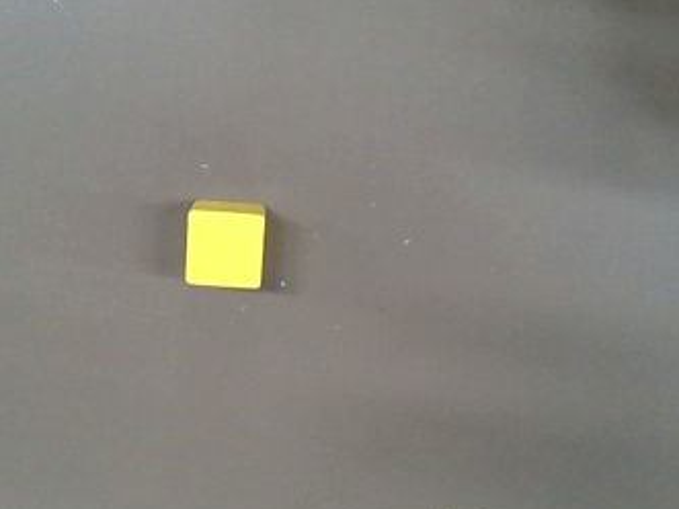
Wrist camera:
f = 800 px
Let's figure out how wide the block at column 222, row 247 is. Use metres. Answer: About 0.052 m.
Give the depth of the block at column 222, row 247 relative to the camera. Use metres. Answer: About 0.518 m.
